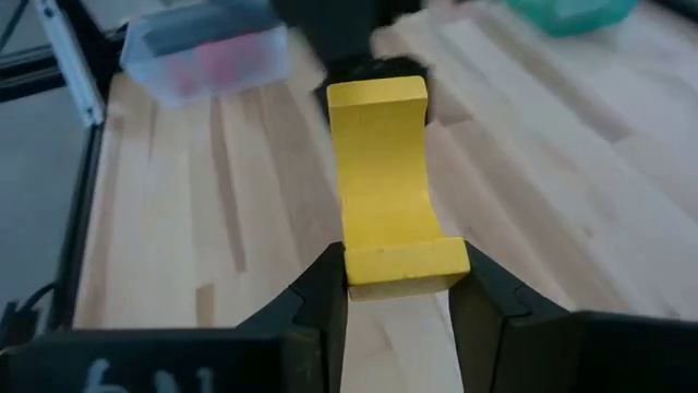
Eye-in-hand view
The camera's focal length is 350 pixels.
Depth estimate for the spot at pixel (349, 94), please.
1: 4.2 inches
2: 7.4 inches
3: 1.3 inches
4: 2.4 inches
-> 1: 4.2 inches
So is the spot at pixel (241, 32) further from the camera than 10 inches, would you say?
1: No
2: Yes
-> 2: Yes
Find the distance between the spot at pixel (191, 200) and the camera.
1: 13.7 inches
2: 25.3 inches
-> 1: 13.7 inches
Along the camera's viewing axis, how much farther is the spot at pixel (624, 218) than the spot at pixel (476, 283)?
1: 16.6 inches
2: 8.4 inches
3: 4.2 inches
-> 2: 8.4 inches
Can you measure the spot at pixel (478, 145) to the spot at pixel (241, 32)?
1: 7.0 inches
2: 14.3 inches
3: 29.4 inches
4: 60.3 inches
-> 2: 14.3 inches
